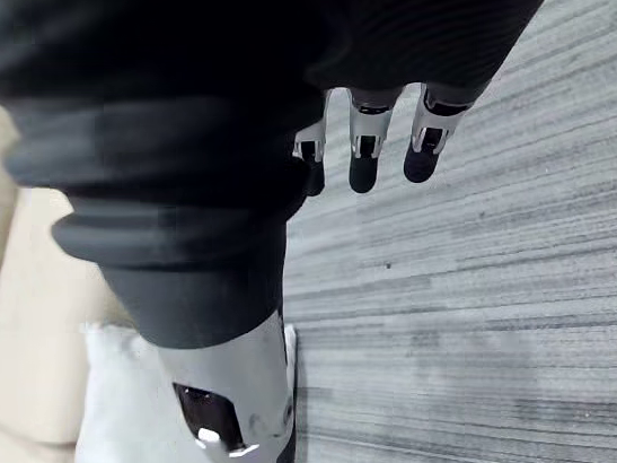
camera range to the white cushion @ 129,424: 529mm
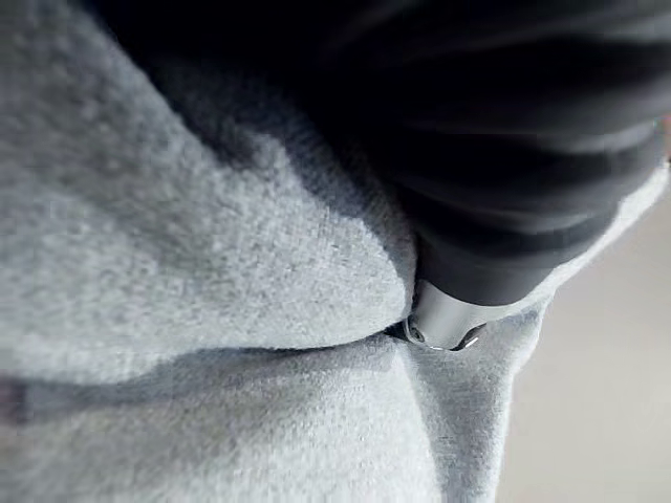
camera range to the grey cloth @ 209,263: 68mm
